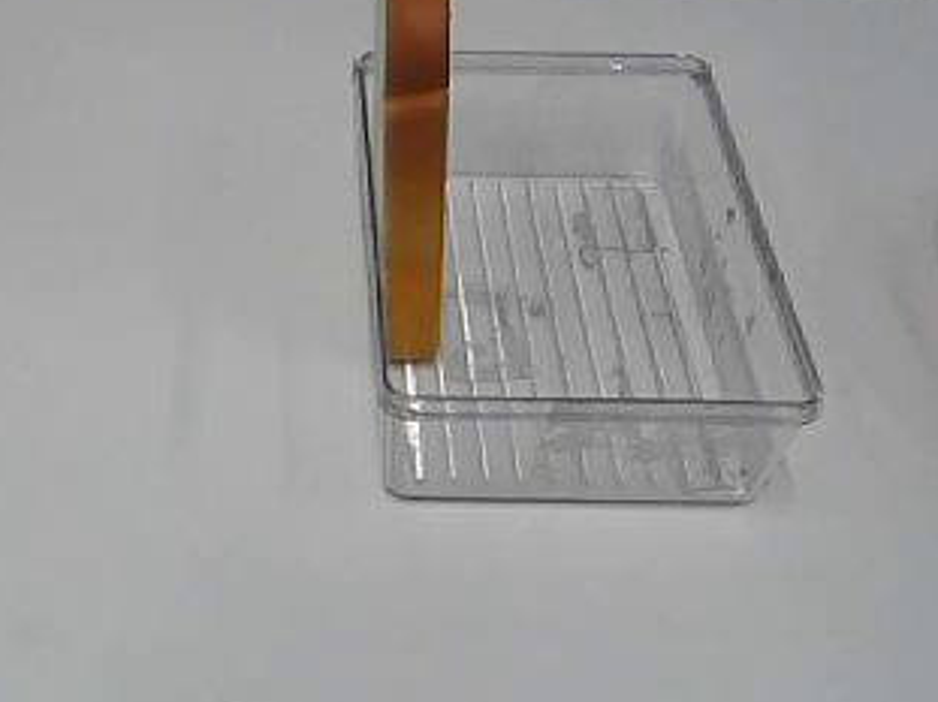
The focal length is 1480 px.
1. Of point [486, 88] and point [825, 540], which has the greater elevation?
point [486, 88]
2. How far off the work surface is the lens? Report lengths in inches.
roughly 14.0 inches
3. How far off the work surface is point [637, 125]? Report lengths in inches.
roughly 0.9 inches
